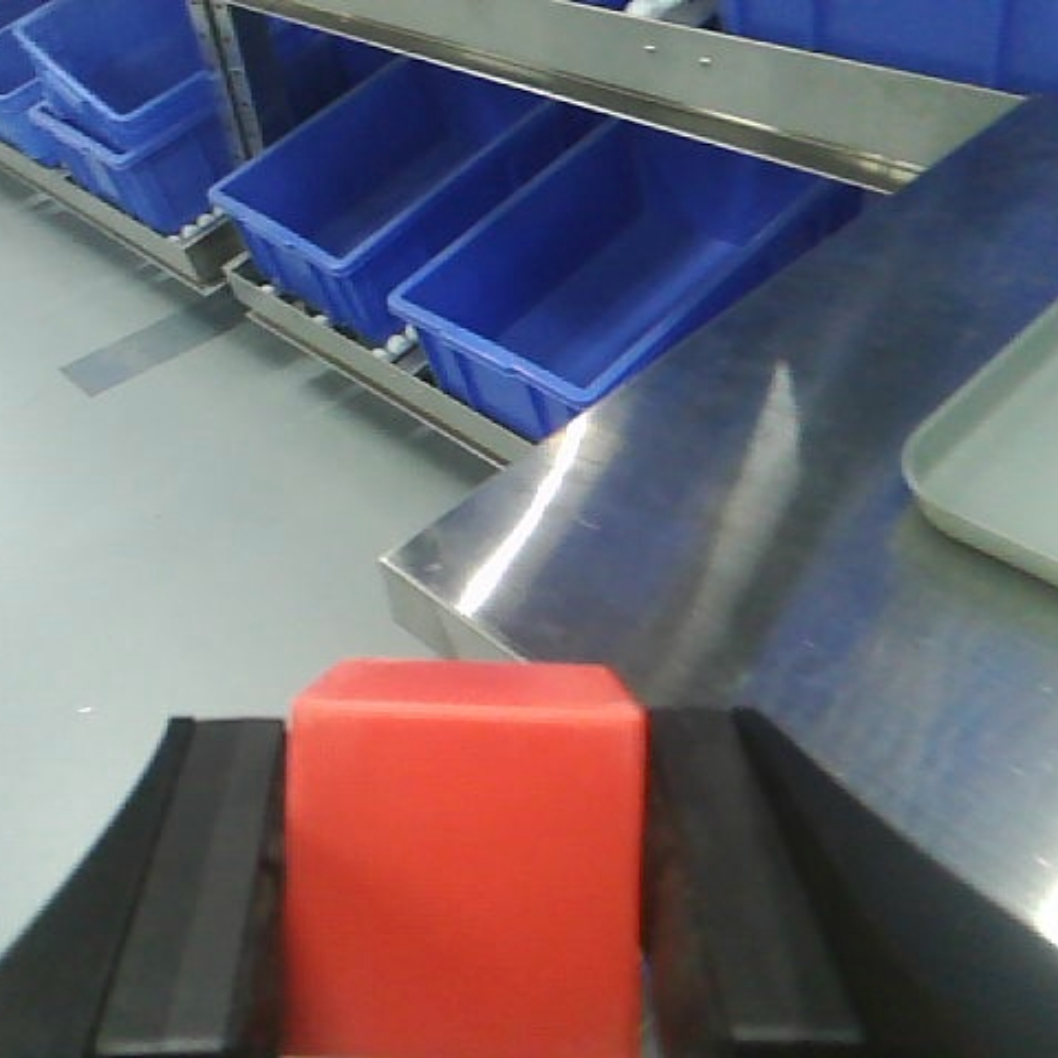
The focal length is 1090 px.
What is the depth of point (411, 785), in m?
0.099
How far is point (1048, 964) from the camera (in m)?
0.074
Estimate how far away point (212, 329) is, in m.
1.926
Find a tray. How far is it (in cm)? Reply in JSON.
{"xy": [1041, 463], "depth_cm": 42.4}
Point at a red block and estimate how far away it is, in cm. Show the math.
Position in the image: (463, 799)
Edges: (288, 857), (638, 864)
Apparent size = sqrt((638 - 288)^2 + (864 - 857)^2) = 350 px
True size: about 3.2 cm
Distance = focal length * true size / apparent size = 1090 * 3.2 / 350 = 10.0 cm
